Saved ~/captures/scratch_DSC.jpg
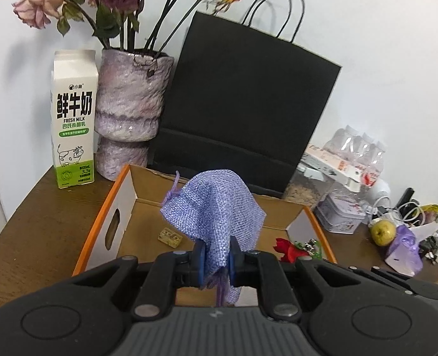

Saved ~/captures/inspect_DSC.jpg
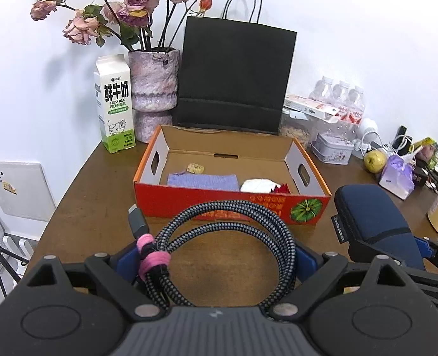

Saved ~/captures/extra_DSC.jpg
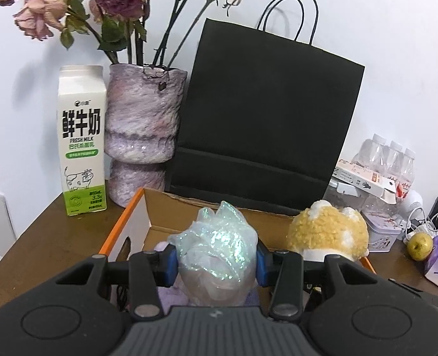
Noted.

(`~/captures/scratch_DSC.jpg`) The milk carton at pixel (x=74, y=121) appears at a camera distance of thirty-one centimetres.
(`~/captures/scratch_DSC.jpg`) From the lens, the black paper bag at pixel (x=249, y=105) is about thirty-seven centimetres away.
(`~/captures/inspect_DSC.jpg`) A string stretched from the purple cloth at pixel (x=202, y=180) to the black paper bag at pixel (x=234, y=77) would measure twenty-five centimetres.
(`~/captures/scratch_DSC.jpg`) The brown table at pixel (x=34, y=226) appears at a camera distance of twenty-seven centimetres.
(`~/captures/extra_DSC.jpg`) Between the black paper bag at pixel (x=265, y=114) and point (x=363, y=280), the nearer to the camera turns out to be point (x=363, y=280).
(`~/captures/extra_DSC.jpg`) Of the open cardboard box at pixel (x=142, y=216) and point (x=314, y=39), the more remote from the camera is point (x=314, y=39).
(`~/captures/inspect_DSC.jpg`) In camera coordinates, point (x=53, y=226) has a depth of thirty-three centimetres.
